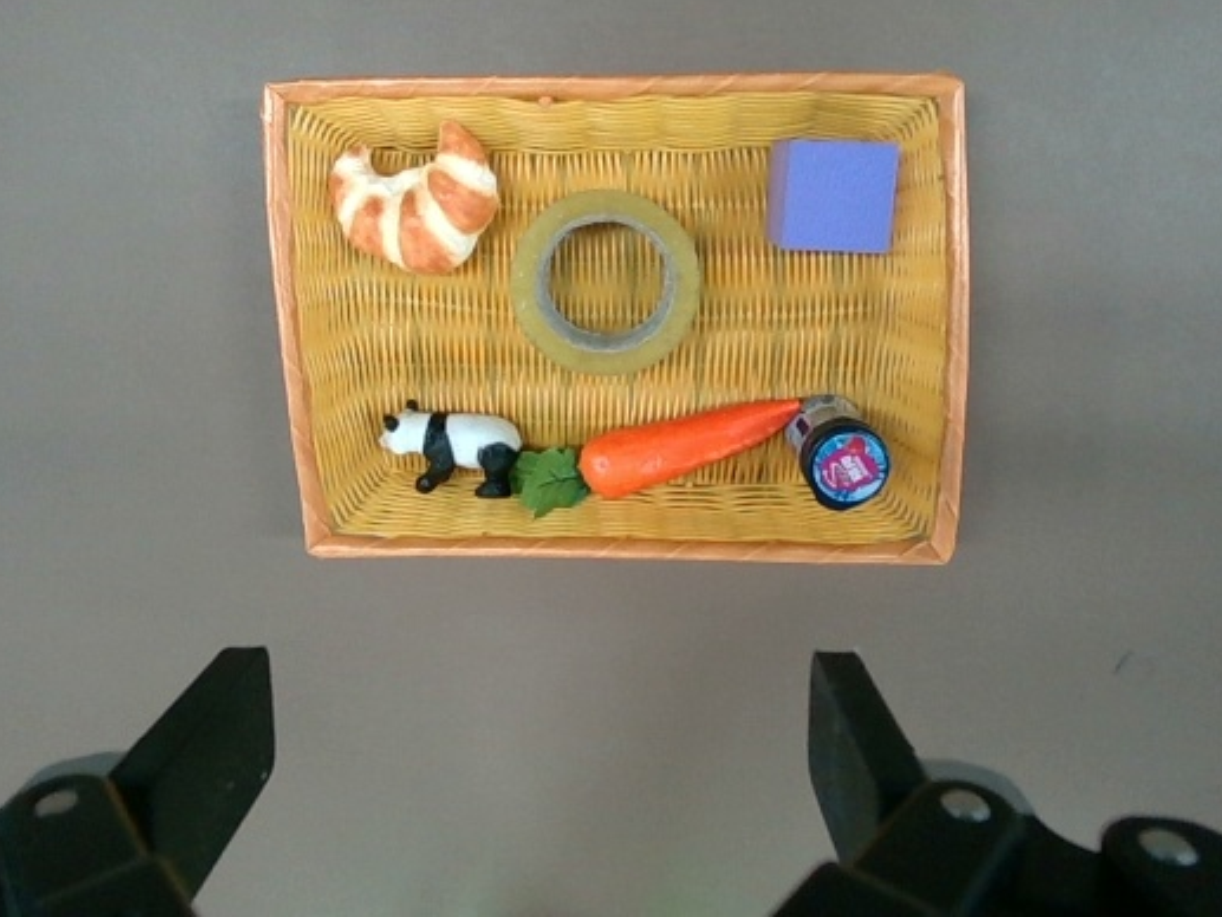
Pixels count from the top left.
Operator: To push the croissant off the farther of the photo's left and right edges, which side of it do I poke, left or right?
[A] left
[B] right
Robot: [A] left
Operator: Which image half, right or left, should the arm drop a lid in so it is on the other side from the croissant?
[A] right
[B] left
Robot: [A] right
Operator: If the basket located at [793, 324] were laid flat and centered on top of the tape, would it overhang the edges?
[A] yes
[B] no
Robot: [A] yes
